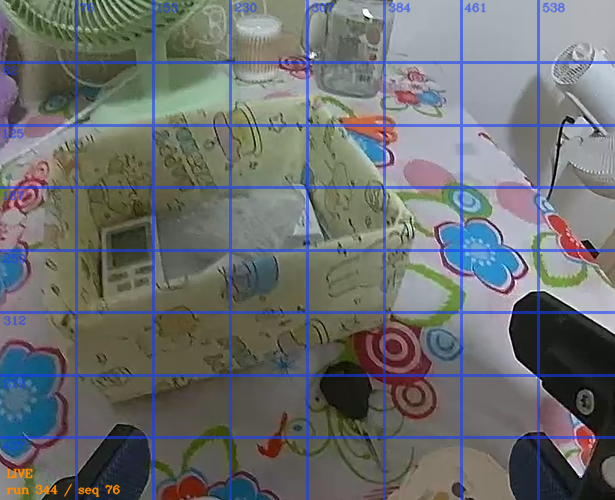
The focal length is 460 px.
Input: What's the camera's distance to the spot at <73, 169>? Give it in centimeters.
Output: 28.7
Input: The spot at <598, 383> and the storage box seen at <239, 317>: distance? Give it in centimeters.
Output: 18.6
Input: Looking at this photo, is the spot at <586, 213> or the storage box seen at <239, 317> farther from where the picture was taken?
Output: spot at <586, 213>
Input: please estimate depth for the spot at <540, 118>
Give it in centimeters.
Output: 86.4
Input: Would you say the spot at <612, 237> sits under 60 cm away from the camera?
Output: no
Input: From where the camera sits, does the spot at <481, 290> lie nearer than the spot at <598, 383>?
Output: no
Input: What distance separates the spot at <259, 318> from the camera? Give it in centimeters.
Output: 24.2
